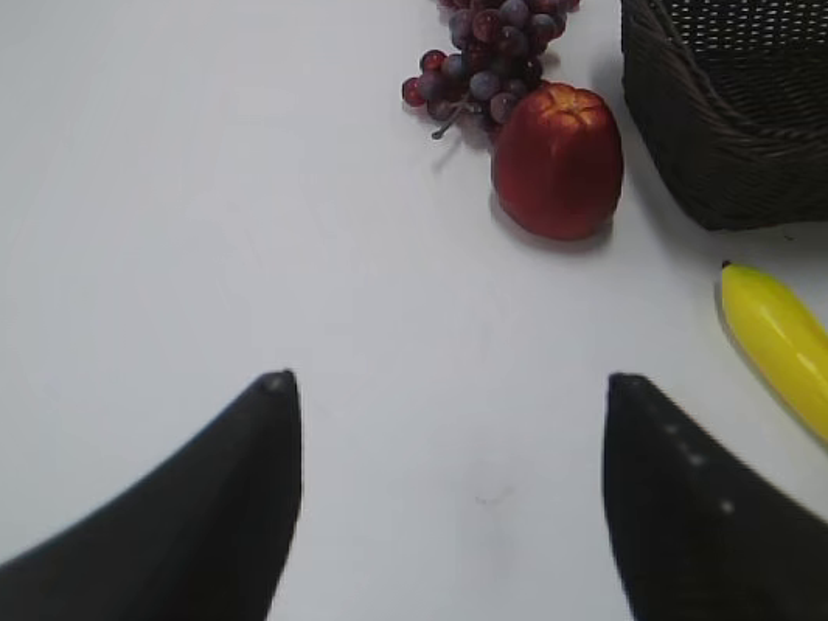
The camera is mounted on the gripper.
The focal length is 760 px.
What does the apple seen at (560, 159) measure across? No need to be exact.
approx. 7 centimeters
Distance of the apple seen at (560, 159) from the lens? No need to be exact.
approx. 40 centimeters
